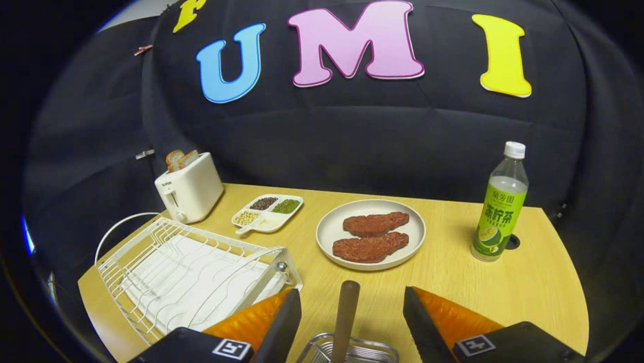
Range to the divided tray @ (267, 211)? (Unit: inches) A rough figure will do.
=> about 20 in
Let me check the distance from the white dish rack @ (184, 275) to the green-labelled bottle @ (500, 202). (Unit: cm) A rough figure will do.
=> about 55 cm
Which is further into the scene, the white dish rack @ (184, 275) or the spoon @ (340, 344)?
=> the white dish rack
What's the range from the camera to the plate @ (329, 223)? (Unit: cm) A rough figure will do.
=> about 41 cm
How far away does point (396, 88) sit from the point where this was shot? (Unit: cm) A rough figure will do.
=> about 48 cm
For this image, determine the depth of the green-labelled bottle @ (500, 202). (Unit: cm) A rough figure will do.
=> about 22 cm
